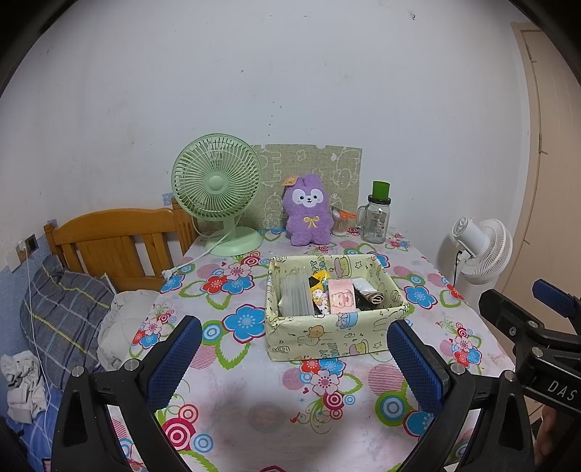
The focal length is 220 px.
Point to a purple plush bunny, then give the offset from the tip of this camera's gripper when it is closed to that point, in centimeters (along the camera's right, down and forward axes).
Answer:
[309, 214], offset (4.5, -14.5, 49.0)

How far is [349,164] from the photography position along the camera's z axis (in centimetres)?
67.6

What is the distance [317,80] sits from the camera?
53.4cm

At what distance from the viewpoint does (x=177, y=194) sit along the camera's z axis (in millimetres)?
467

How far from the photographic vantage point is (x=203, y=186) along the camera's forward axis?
45.4 cm

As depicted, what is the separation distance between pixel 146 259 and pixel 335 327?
817 mm

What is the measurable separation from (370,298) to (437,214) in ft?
2.275

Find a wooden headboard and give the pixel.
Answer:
[116,240]

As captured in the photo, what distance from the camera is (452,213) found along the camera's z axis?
773mm

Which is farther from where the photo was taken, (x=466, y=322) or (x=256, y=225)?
(x=256, y=225)

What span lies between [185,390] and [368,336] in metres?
0.275

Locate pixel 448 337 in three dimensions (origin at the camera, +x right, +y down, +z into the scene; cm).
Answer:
(28.9, 15.5, 32.0)

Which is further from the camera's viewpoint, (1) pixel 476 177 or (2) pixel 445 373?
(1) pixel 476 177

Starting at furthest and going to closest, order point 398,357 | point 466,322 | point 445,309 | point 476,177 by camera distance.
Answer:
point 476,177 → point 445,309 → point 466,322 → point 398,357

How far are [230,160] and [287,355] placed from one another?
1.337ft

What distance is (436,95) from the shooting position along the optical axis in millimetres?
543

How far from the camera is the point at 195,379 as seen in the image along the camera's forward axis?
0.268 meters

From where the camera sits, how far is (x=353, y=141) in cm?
63.7

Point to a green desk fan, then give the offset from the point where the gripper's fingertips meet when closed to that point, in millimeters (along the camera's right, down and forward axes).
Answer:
(218, 192), offset (-167, -171, 338)

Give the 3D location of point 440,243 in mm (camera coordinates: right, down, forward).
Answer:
(653, -45, 839)

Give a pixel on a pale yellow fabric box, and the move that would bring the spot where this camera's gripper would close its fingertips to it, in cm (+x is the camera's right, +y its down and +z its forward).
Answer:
[336,336], offset (5.7, 7.3, 14.5)
